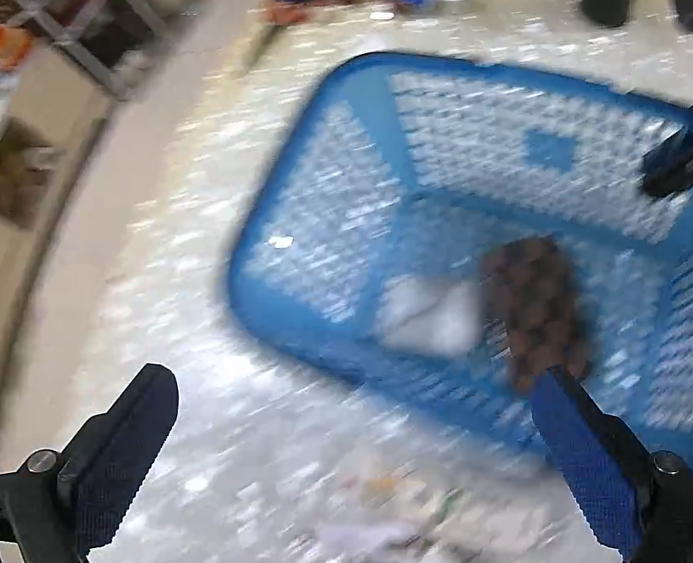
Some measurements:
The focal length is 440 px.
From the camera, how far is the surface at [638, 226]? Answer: 25.5 cm
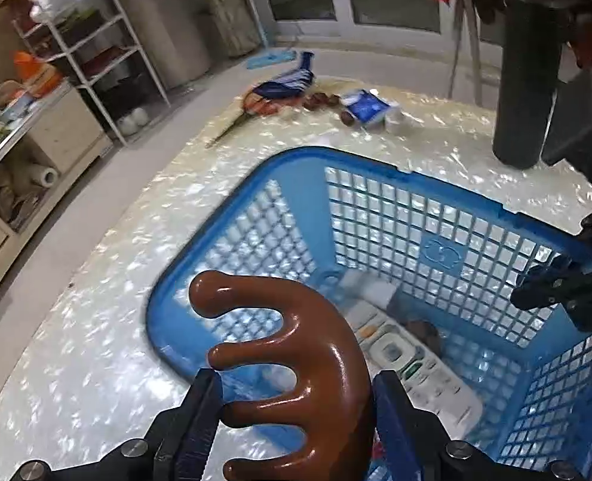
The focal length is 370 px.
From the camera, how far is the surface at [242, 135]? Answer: 55.8 cm
